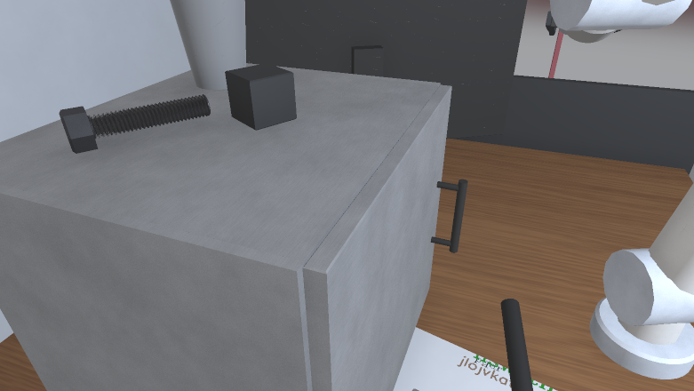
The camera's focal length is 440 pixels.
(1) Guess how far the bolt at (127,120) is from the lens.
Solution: 369 millimetres
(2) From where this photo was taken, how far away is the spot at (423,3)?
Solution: 806 millimetres
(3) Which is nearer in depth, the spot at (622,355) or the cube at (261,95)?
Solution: the cube at (261,95)
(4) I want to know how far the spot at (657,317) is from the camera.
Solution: 484 millimetres
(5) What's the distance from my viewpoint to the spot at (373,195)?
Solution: 294 millimetres
